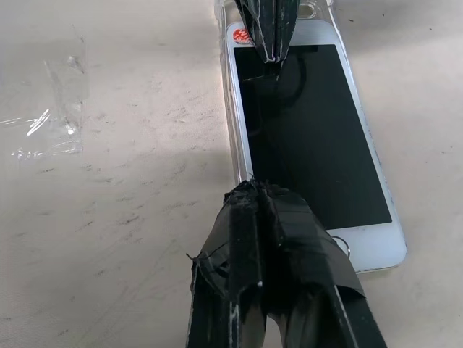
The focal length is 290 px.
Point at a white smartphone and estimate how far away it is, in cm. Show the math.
Pixel: (302, 112)
Edges: (235, 169), (367, 127)
Size in pixels = sqrt((367 - 235)^2 + (169 - 127)^2) = 139 px
Physical size ≈ 6.3 cm
Depth = focal length * physical size / size in pixels = 290 * 6.3 / 139 = 13.1 cm
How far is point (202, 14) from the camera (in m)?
0.143
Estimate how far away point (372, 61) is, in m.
0.145
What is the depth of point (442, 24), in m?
0.154
